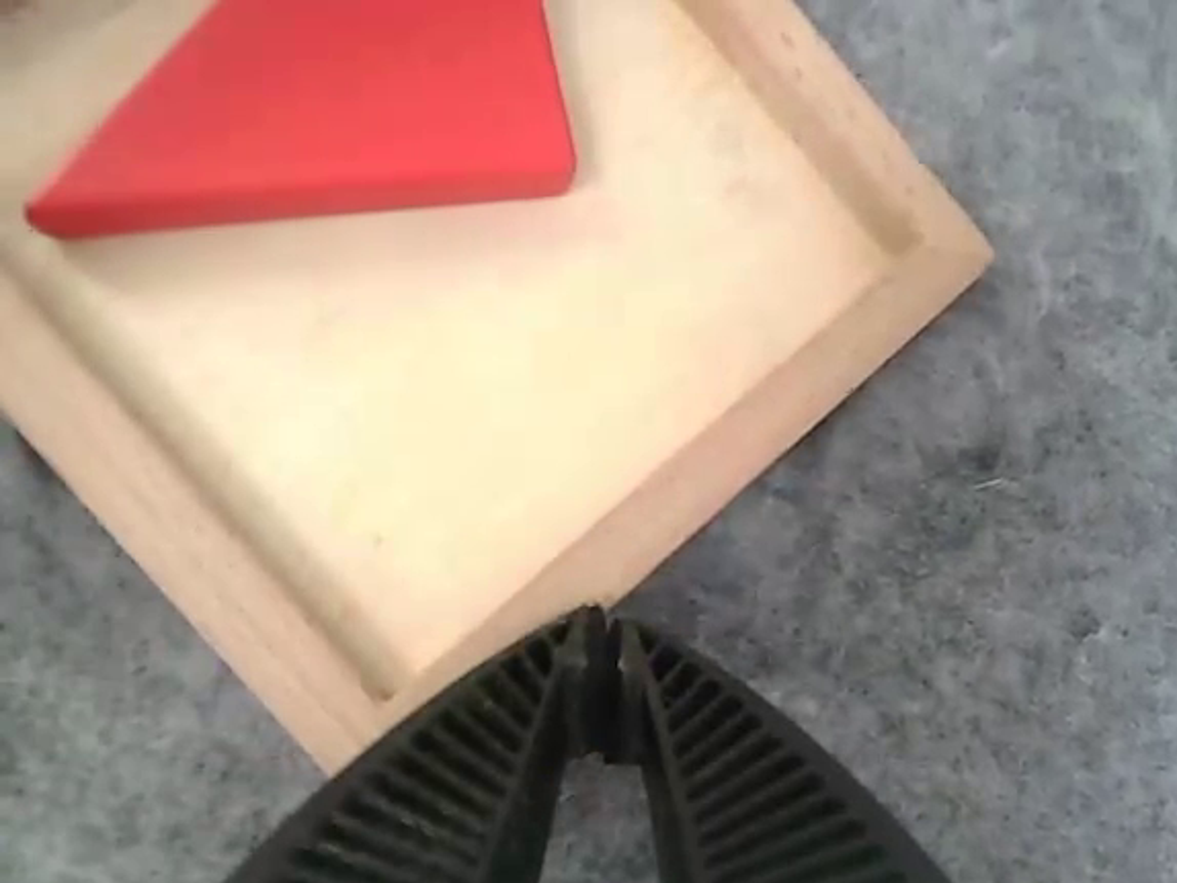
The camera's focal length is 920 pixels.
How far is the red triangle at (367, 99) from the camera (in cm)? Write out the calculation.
Actual size ≈ 6.1 cm
Edges: (103, 123), (559, 83)
Size in pixels = √((559 - 103)² + (123 - 83)²) = 458 px
Distance from the camera = focal length · actual size / size in pixels = 920 · 6.1 / 458 = 12.3 cm
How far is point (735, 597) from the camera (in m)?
0.144
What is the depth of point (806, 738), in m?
0.099
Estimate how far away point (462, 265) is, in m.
0.136
